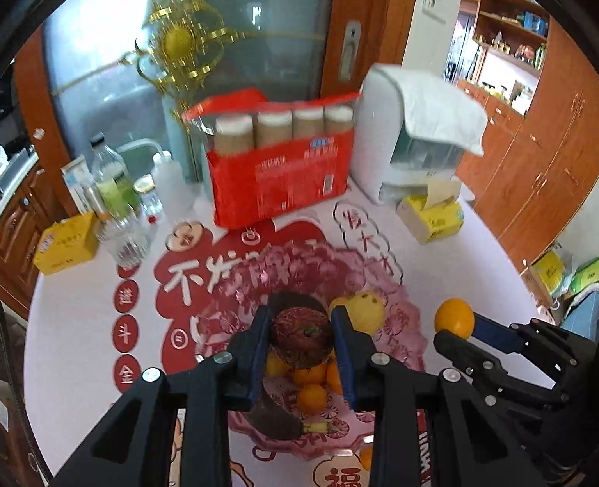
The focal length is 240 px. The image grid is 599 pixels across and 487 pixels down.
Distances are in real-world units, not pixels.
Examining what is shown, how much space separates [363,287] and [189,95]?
1.588ft

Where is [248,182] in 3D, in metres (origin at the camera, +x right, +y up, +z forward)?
(-0.080, 0.095, 0.362)

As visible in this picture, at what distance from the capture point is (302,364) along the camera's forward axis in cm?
10.5

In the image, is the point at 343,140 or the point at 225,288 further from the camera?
the point at 343,140

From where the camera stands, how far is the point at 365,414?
213 millimetres

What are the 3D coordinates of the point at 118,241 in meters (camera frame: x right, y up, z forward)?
(-0.299, 0.007, 0.314)

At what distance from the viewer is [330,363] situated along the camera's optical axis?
0.855 feet

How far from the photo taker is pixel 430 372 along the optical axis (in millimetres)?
288

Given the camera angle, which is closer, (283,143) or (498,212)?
(283,143)

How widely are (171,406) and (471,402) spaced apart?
9.6 centimetres

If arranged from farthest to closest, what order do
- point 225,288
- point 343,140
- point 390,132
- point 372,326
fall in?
1. point 343,140
2. point 390,132
3. point 225,288
4. point 372,326

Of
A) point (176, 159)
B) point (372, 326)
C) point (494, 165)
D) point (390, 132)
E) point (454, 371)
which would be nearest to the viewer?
point (454, 371)

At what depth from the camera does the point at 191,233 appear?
0.417 m

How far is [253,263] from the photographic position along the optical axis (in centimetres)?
31.3

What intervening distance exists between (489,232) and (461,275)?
24.1cm

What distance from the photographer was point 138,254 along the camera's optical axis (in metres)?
0.358

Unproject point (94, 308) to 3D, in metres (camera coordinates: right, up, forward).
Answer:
(-0.357, -0.109, 0.291)

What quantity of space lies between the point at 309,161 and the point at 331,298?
0.231 meters

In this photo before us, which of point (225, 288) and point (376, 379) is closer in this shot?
point (376, 379)

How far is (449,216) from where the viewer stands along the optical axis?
0.439 metres

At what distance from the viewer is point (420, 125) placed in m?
0.328

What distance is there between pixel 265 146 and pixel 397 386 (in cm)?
35.1

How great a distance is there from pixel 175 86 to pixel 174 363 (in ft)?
1.619
